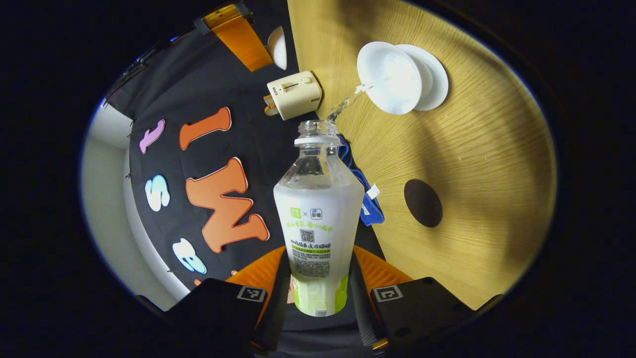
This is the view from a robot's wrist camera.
Operator: Estimate depth: the thin stream at <348, 102>. A rough figure will do. Answer in a sentence.
Robot: The thin stream at <348, 102> is at a depth of 333 mm.
Operator: How far does point <312, 67> lie from the point of view of this shot? A rough figure will do. Answer in a sentence.
Robot: Point <312, 67> has a depth from the camera of 407 mm.
Operator: Estimate depth: point <224, 271>. A rough figure will do. Answer in a sentence.
Robot: In this image, the depth of point <224, 271> is roughly 498 mm.
Operator: How far does point <283, 249> lie from the point of view of this shot? A rough figure will do. Answer in a sentence.
Robot: The distance from the camera to point <283, 249> comes out to 127 mm.
Operator: Range to point <202, 200>? A rough figure will do. Answer in a sentence.
Robot: The camera is separated from point <202, 200> by 510 mm.
Operator: For this image, is point <278, 88> less than 200 mm away from the camera?
Robot: No
Operator: Camera-wise, point <262, 211> or point <279, 190>, which is closer? Answer in a sentence.
Robot: Between point <262, 211> and point <279, 190>, the lens is nearest to point <279, 190>.
